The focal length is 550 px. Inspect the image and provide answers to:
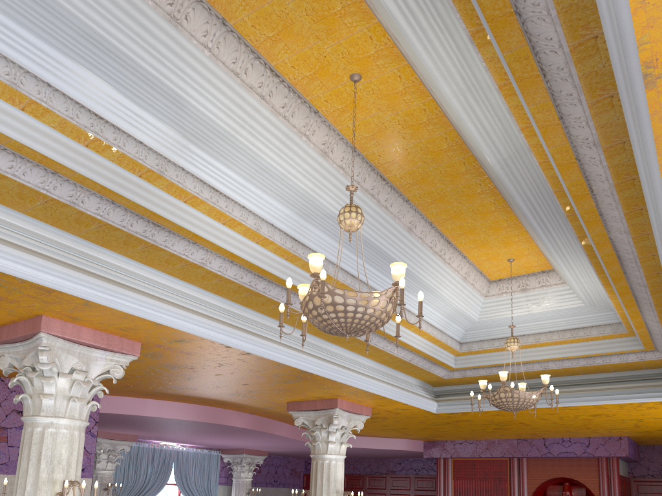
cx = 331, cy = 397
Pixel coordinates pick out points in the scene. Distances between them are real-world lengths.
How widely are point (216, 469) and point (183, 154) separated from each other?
42.8 feet

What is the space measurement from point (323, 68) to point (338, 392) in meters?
4.81

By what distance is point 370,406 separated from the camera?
31.3 ft

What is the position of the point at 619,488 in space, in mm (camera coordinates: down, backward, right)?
(2103, -12659, 6600)

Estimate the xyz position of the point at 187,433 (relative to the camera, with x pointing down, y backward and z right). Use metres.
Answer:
(0.83, -12.38, -3.22)

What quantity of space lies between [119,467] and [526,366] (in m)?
10.0

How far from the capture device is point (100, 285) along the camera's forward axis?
4.53 metres

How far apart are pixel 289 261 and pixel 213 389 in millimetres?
3283

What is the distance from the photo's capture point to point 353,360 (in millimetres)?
8233

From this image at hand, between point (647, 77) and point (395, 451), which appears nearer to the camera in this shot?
point (647, 77)

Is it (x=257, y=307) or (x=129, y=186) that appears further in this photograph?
(x=257, y=307)

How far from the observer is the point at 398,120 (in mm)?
4766

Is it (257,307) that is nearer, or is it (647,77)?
(647,77)

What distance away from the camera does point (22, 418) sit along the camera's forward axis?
532cm

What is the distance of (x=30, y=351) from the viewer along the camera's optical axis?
17.3 ft

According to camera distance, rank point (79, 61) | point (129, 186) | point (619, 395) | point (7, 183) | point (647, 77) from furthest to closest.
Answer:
point (619, 395) → point (129, 186) → point (7, 183) → point (79, 61) → point (647, 77)

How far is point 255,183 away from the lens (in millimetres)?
4876

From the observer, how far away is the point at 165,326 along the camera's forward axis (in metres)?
5.19

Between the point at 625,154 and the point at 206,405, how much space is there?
26.4ft

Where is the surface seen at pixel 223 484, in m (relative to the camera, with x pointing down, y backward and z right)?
(2.69, -16.93, -3.29)

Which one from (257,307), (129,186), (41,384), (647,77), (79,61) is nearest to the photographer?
(647,77)

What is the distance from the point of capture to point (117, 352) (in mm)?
5666

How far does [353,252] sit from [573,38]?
3.83m
